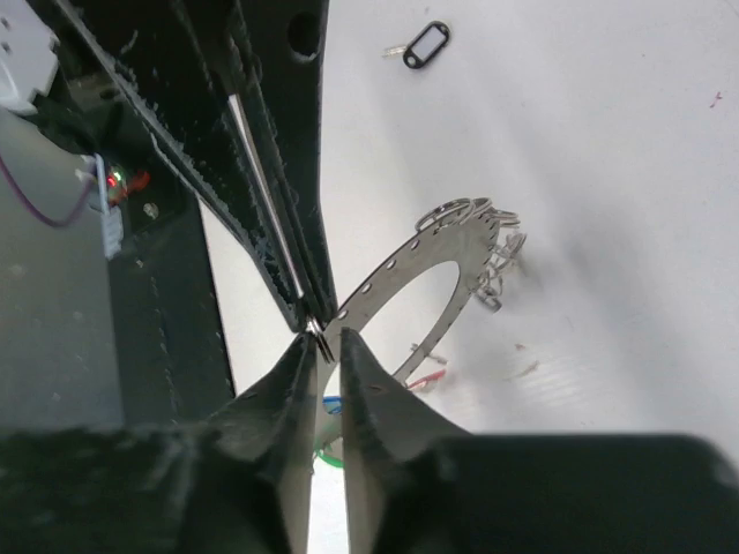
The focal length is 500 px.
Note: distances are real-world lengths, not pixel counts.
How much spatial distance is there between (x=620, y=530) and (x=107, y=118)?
557 mm

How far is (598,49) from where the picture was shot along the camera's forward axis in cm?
37.9

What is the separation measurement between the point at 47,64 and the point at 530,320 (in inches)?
17.97

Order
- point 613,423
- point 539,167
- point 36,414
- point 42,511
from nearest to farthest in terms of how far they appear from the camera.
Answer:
point 42,511 < point 613,423 < point 539,167 < point 36,414

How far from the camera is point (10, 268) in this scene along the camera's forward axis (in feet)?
1.94

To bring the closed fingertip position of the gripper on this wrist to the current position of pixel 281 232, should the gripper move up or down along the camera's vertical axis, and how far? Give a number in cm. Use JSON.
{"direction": "up", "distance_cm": 3.0}

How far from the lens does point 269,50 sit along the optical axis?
0.10 metres

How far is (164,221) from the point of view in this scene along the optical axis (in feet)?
1.66

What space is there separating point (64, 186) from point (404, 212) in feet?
1.48

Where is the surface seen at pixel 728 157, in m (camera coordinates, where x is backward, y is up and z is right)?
(-0.330, 0.075, 0.226)

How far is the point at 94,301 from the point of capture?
0.52 m

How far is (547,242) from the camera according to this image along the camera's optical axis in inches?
14.12

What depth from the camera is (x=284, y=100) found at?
0.11 m

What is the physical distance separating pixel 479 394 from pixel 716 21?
29.8cm

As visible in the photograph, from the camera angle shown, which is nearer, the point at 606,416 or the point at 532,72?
the point at 606,416

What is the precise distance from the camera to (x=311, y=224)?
0.13 meters

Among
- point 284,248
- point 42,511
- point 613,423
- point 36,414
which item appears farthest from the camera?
point 36,414

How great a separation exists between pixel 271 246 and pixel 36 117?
1.433ft

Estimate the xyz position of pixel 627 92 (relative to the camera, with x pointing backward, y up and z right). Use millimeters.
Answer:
(-363, 129, 181)

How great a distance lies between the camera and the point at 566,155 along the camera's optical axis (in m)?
0.37

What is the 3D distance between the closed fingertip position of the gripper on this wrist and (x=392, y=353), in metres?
0.24

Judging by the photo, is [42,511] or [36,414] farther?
[36,414]

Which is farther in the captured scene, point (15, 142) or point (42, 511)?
point (15, 142)

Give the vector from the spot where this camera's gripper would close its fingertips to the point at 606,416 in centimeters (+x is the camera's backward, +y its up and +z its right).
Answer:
(-17.1, -6.8, 16.0)

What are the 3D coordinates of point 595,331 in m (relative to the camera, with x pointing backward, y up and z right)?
(-0.334, -0.036, 0.146)

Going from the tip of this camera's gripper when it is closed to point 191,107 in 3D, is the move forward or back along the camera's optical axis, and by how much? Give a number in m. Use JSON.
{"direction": "back", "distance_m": 0.048}

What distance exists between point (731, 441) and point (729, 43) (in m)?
0.26
